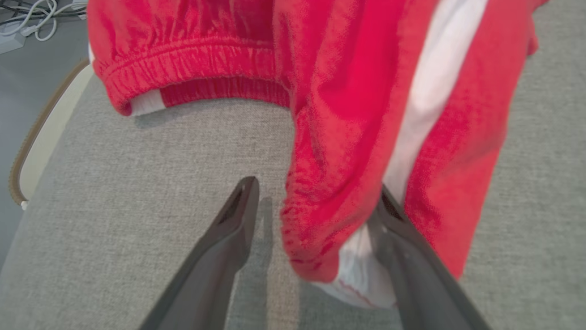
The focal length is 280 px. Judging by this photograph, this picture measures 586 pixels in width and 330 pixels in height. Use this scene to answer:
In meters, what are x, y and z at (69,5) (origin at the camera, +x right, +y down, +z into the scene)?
(-0.740, -0.526, 0.913)

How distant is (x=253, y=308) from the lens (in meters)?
0.12

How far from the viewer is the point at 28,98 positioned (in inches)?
31.59

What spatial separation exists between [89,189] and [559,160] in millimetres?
239

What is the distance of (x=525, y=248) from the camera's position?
10.5cm

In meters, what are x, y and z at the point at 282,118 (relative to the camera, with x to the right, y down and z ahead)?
(-0.006, -0.025, 0.151)

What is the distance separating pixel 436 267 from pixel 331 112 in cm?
5.0

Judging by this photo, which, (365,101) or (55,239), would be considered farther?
(55,239)

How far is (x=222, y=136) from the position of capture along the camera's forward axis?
0.15m

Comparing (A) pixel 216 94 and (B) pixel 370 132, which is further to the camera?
(A) pixel 216 94

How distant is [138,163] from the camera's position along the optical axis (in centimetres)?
16.0

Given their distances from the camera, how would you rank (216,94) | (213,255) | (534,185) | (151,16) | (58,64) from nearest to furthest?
1. (213,255)
2. (534,185)
3. (151,16)
4. (216,94)
5. (58,64)

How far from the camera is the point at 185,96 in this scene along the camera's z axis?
0.539ft

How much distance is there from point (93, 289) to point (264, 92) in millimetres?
124

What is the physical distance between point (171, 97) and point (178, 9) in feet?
0.16

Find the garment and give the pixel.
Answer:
(352, 89)

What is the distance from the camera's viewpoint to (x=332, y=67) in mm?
87

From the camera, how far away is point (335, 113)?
8.5cm
